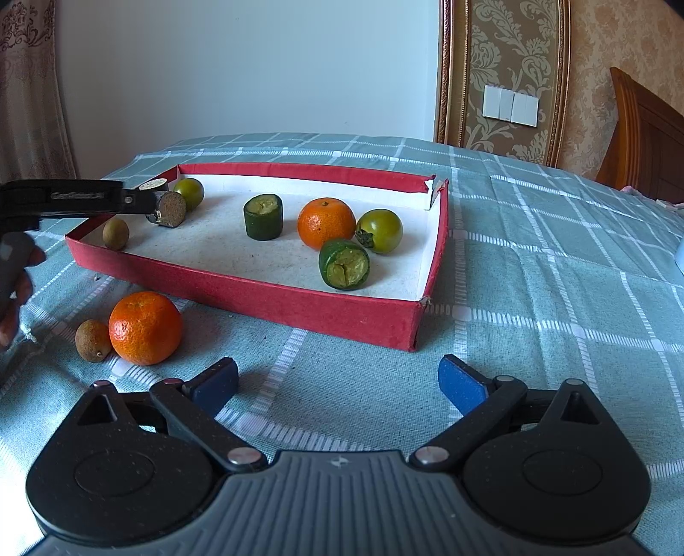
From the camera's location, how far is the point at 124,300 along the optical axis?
0.149 m

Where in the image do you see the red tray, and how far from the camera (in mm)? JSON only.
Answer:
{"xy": [240, 287], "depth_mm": 168}

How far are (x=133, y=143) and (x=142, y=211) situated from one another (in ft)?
2.962

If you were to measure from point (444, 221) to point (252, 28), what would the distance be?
81.6cm

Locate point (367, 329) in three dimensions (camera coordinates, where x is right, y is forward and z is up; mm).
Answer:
(14, 161, -23)

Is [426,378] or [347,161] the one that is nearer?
[426,378]

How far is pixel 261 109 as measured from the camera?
768mm

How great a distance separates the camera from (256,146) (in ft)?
1.773

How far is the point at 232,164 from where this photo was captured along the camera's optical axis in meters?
0.330

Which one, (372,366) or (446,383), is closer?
(446,383)

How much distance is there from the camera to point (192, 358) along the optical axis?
160 mm

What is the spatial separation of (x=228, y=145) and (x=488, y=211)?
1.652 feet

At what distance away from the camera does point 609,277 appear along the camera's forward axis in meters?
0.216

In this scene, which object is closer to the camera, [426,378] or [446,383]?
[446,383]

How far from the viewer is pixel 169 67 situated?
26.37 inches

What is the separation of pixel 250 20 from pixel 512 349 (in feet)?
3.032

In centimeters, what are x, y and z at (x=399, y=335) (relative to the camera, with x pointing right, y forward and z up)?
(3.0, 15.7, -2.5)

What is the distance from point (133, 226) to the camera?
284 millimetres
